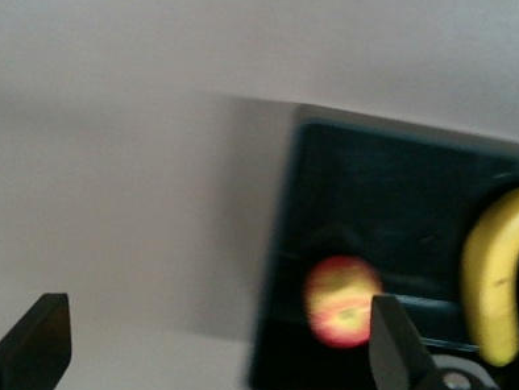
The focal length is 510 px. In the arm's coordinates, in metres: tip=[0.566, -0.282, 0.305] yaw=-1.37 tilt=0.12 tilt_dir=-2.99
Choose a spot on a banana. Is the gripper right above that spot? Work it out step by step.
Banana: at (503, 229)
Where the gripper would land: (242, 125)
Gap right in the picture ~ 0.230 m
Gap up in the picture ~ -0.092 m
Picture right, in the arm's axes = (cos(yaw), sin(yaw)) = (cos(-1.37), sin(-1.37)) = (0.199, -0.980)
Picture up, in the arm's axes = (-sin(yaw), cos(yaw)) = (0.980, 0.199)
Move = gap right * picture right + gap up * picture up = 0.230 * (0.199, -0.980) + (-0.092) * (0.980, 0.199) = (-0.044, -0.244) m
Goal = tip + move = (0.566, -0.282) + (-0.044, -0.244) = (0.522, -0.526) m
Length of the move = sqrt((-0.044)**2 + (-0.244)**2) = 0.248 m
Lined up (within 0.02 m)? 0.248 >= 0.02, so no
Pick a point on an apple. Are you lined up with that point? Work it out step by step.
Apple: at (343, 285)
Where the gripper would land: (242, 125)
Gap right in the picture ~ 0.085 m
Gap up in the picture ~ -0.132 m
Picture right, in the arm's axes = (cos(yaw), sin(yaw)) = (cos(-1.37), sin(-1.37)) = (0.199, -0.980)
Picture up, in the arm's axes = (-sin(yaw), cos(yaw)) = (0.980, 0.199)
Move = gap right * picture right + gap up * picture up = 0.085 * (0.199, -0.980) + (-0.132) * (0.980, 0.199) = (-0.112, -0.110) m
Goal = tip + move = (0.566, -0.282) + (-0.112, -0.110) = (0.454, -0.392) m
Length of the move = sqrt((-0.112)**2 + (-0.110)**2) = 0.157 m
Lined up (within 0.02 m)? 0.157 >= 0.02, so no
